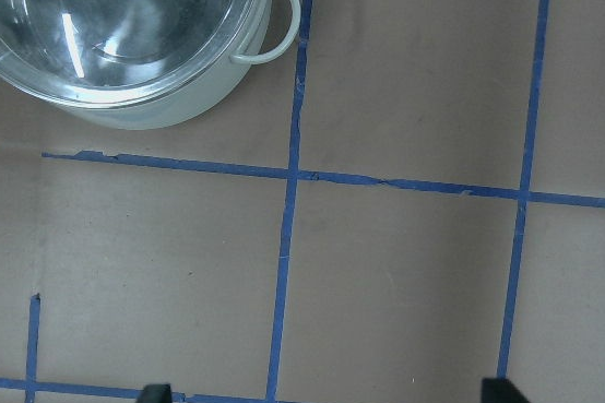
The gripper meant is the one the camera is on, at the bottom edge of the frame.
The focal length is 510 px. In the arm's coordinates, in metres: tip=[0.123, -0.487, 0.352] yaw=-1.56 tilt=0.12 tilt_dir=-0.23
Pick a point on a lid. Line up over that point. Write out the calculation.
Lid: at (91, 27)
Spot straight below the gripper: (290, 266)
Gap right in the picture ≈ -0.167 m
Gap up in the picture ≈ 0.217 m
Picture right, in the arm's axes = (cos(yaw), sin(yaw)) = (cos(-1.56), sin(-1.56)) = (0.011, -1.000)
Picture up, in the arm's axes = (-sin(yaw), cos(yaw)) = (1.000, 0.011)
Move = gap right × picture right + gap up × picture up = -0.167 × (0.011, -1.000) + 0.217 × (1.000, 0.011) = (0.215, 0.169) m
New position = tip + move = (0.123, -0.487) + (0.215, 0.169) = (0.338, -0.318) m
Length of the move = √(0.215² + 0.169²) = 0.273 m
Lined up to begin with (within 0.02 m)? 0.273 ≥ 0.02, so no
